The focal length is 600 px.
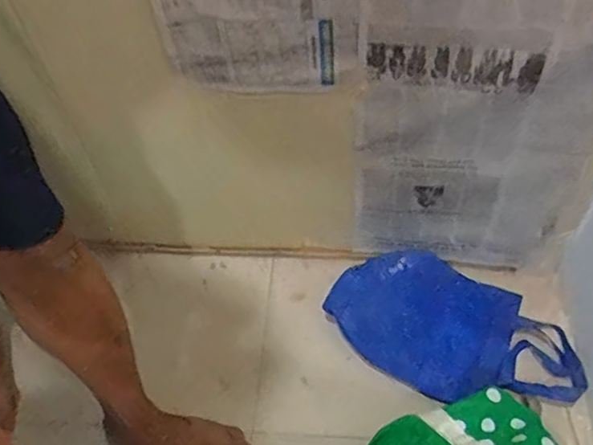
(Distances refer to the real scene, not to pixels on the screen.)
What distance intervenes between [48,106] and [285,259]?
445mm

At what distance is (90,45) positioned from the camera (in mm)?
709

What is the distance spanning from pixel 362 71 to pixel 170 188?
0.377 metres

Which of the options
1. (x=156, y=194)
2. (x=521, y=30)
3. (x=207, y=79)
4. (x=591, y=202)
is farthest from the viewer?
(x=156, y=194)

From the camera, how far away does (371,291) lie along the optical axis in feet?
3.109

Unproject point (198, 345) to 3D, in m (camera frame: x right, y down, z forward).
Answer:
(-0.159, 0.200, 0.975)

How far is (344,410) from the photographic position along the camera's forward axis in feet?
2.936

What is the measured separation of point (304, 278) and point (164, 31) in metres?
0.488

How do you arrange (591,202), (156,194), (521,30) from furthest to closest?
1. (156,194)
2. (591,202)
3. (521,30)

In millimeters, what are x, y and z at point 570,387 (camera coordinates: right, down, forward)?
(399, 240, 854)

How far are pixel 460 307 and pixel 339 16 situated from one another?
51.4cm

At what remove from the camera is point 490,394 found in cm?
76.1

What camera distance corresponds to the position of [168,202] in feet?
3.142

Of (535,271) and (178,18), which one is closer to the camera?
(178,18)

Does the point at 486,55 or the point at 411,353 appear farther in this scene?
the point at 411,353

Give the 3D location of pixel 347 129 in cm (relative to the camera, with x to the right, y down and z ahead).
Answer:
(6.8, -12.3, 79.0)

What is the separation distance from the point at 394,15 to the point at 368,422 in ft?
1.877

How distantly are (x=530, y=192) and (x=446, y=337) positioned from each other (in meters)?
0.255

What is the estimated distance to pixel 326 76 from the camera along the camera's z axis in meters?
0.712

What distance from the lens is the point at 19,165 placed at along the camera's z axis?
0.556 metres

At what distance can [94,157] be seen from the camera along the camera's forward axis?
871 mm

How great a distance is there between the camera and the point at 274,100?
77.2cm

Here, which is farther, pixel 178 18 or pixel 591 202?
pixel 591 202
